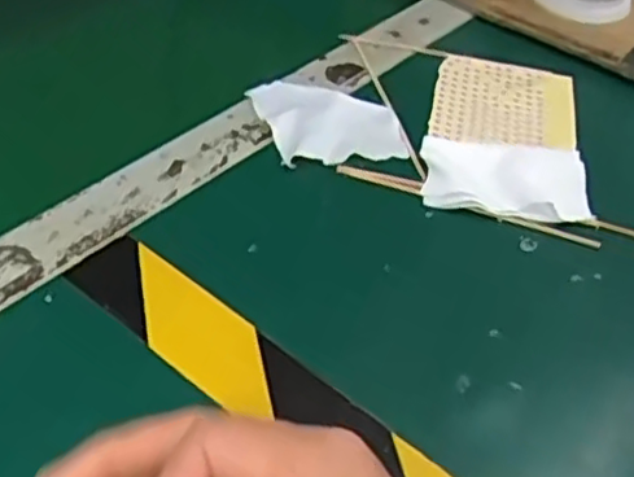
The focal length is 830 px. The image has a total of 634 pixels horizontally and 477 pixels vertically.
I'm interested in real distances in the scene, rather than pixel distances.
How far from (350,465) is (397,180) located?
9.83 inches

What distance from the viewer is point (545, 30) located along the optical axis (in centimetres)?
58.7

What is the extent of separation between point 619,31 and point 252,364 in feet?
1.334

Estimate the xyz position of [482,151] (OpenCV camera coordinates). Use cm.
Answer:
(9.6, -5.1, 47.3)

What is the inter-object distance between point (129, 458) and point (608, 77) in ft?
1.415

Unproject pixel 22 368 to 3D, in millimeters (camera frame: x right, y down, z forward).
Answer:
(-123, 55, 367)

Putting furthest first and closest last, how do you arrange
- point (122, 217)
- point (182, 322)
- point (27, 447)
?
point (122, 217)
point (182, 322)
point (27, 447)

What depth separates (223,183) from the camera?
46.4cm

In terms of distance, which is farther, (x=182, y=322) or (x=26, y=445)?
(x=182, y=322)

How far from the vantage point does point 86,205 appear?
1.448 feet

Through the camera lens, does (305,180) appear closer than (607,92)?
Yes

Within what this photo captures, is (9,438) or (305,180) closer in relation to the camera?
(9,438)

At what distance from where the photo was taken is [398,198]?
45.8 centimetres

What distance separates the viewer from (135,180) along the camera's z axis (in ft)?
1.506

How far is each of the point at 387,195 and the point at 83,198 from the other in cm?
16.0

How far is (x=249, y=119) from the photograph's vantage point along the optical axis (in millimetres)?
499

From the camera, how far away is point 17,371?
14.39 inches

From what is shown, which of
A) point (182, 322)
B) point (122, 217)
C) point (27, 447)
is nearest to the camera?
point (27, 447)

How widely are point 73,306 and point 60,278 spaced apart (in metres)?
0.018

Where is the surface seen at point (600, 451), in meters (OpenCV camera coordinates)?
(0.236, 0.178, 0.684)

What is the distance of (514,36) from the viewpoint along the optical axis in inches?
23.62

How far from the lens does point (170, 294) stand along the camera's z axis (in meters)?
0.396
